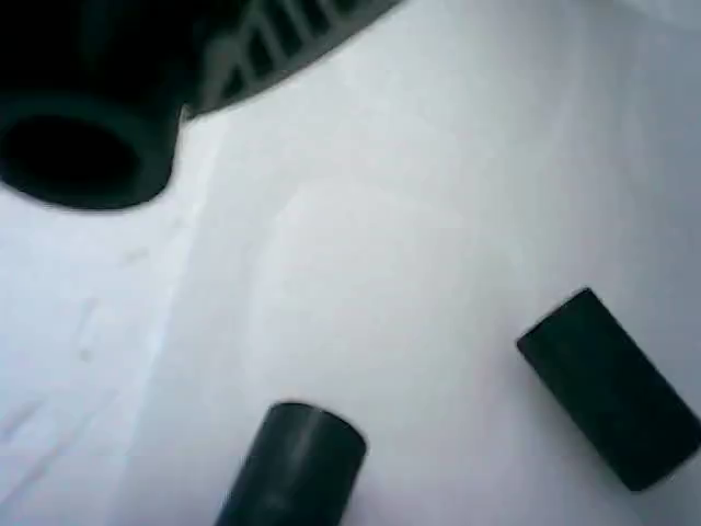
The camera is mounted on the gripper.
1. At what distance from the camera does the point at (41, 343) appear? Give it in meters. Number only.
0.092
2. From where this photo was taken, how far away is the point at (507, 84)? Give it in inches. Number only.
5.1
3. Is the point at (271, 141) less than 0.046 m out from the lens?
nope
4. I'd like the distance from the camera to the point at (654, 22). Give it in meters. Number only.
0.146
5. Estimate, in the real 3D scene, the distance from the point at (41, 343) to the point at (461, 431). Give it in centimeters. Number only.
8.3
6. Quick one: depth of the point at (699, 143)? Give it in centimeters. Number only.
13.6
